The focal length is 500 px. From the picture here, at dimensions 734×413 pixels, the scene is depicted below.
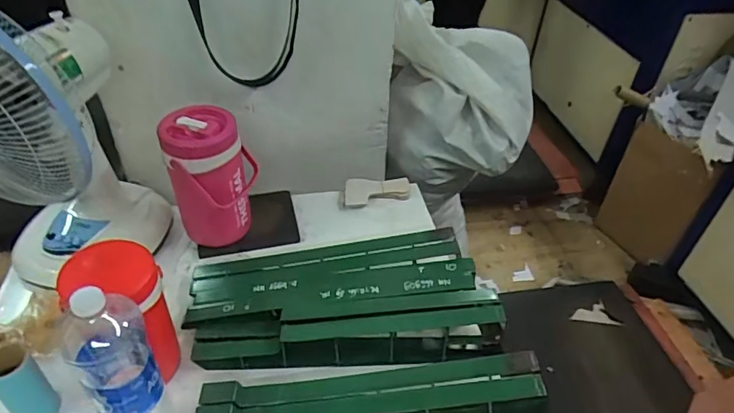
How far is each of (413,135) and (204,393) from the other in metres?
0.816

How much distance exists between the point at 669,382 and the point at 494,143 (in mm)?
942

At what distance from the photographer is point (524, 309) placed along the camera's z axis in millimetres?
1621

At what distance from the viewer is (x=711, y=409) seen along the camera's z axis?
0.527m

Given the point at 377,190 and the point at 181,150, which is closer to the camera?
the point at 181,150

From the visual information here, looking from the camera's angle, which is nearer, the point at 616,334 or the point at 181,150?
the point at 181,150

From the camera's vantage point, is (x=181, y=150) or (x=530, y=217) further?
(x=530, y=217)

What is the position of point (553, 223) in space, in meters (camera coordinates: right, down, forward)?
(0.827, 0.075, 2.228)

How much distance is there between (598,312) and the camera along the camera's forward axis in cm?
165.8

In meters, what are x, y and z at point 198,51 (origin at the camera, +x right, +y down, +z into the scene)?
(-0.342, -0.315, 1.020)

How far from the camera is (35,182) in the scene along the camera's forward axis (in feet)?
2.493

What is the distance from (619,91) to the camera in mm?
2096

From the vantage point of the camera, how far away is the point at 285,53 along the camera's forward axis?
103.8 cm

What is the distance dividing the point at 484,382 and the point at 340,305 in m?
0.254

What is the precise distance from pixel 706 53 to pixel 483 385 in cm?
201.0

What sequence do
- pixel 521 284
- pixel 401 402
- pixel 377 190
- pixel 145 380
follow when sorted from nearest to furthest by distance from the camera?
pixel 145 380 → pixel 401 402 → pixel 377 190 → pixel 521 284

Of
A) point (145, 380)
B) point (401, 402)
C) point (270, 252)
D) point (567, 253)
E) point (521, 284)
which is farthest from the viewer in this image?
point (567, 253)

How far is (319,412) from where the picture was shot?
715 mm

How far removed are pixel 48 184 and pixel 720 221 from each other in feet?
6.013

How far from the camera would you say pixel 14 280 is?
3.020 feet

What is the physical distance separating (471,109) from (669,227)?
40.98 inches

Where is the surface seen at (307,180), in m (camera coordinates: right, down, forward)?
(-0.157, -0.068, 1.322)

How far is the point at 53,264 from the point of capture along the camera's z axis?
917 millimetres
